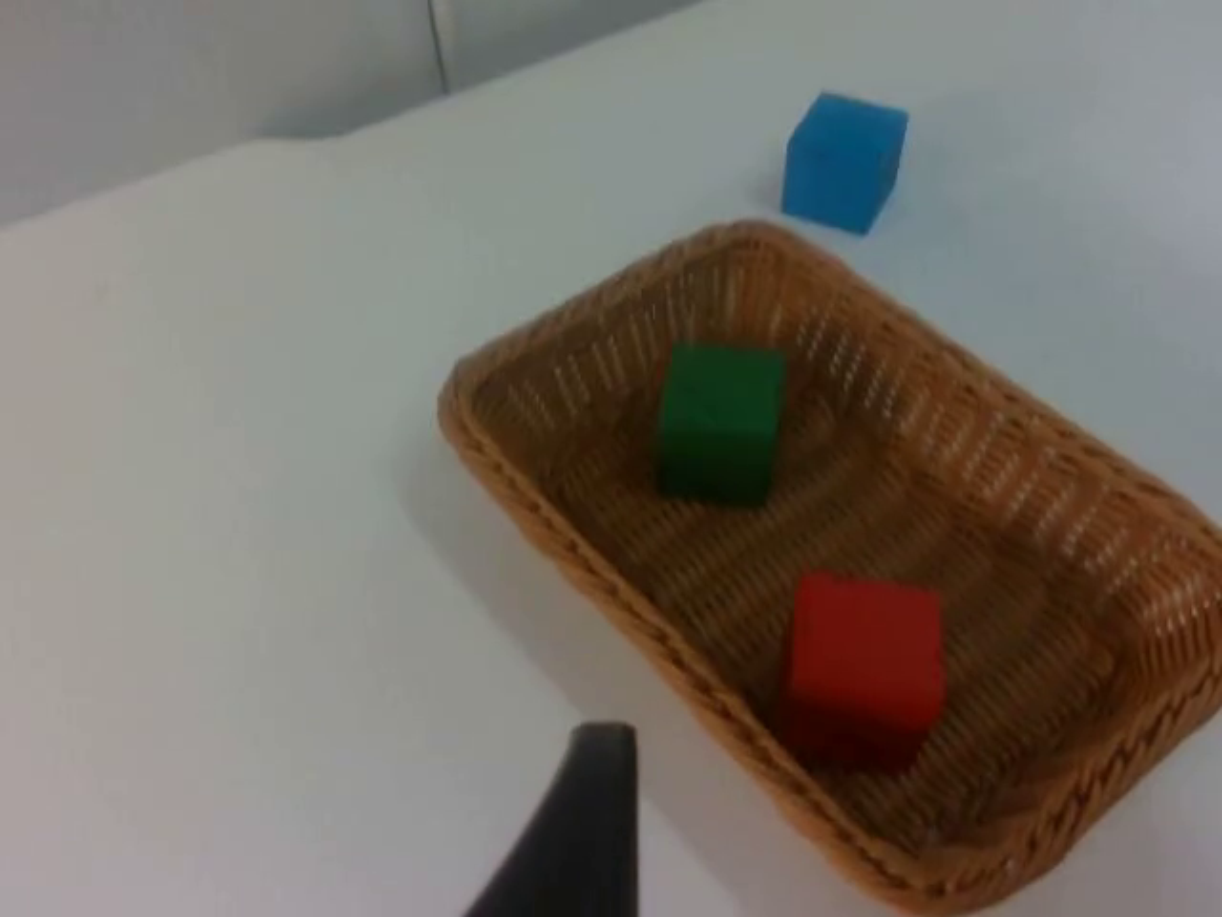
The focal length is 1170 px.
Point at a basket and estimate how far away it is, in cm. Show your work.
Position in the image: (516, 478)
Opposite edges: (621, 272), (1120, 796)
Size in the image = √((1120 − 621)² + (796 − 272)²) = 724 px
Actual size ≈ 29.3 cm
Distance = focal length × actual size ÷ size in the image = 1170 × 29.3 ÷ 724 = 47.3 cm
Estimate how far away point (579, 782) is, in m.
0.100
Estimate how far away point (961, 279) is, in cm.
61.3
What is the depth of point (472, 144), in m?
0.707
